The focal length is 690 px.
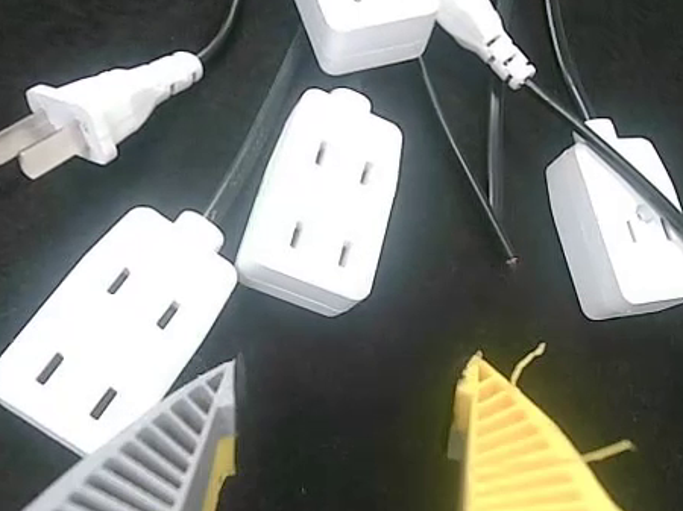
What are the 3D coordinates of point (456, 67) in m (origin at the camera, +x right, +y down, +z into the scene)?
(0.033, -0.054, 0.203)

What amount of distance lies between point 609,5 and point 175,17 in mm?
146

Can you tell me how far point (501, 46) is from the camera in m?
0.192

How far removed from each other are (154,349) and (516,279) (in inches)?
4.08

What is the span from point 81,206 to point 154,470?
8.1 cm

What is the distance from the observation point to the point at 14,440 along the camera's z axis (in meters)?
0.140

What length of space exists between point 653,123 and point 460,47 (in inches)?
2.86

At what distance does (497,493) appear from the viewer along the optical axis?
9.6 cm

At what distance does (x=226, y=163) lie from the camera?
0.172 meters

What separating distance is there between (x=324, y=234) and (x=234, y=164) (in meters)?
0.034

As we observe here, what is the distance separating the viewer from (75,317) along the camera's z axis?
13.3 cm

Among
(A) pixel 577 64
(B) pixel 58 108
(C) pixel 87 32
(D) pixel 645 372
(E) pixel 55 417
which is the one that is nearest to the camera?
(E) pixel 55 417

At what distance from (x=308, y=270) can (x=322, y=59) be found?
56mm

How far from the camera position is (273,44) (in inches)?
7.30

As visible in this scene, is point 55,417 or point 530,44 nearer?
point 55,417

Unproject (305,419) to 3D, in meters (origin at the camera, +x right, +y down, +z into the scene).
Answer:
(-0.008, 0.039, 0.162)

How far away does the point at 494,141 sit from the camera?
7.73 inches

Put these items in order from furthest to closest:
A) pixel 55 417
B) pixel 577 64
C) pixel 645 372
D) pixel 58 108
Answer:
pixel 577 64
pixel 645 372
pixel 58 108
pixel 55 417

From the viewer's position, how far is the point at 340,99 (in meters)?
0.171

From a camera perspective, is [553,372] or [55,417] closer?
[55,417]

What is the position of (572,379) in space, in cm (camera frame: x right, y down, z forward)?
(6.3, 3.4, 19.1)

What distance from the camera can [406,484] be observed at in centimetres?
16.6
